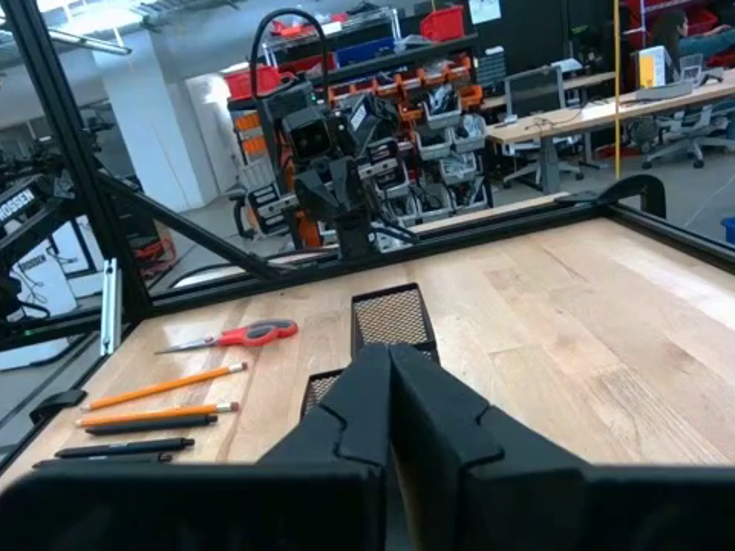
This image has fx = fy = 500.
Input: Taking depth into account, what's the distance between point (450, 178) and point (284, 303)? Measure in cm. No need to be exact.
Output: about 171 cm
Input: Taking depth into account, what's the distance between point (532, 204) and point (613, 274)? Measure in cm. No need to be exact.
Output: about 29 cm
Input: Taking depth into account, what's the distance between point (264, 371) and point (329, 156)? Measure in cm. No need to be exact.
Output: about 25 cm
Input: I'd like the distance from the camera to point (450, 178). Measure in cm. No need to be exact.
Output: about 227 cm
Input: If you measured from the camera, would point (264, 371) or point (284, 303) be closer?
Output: point (264, 371)
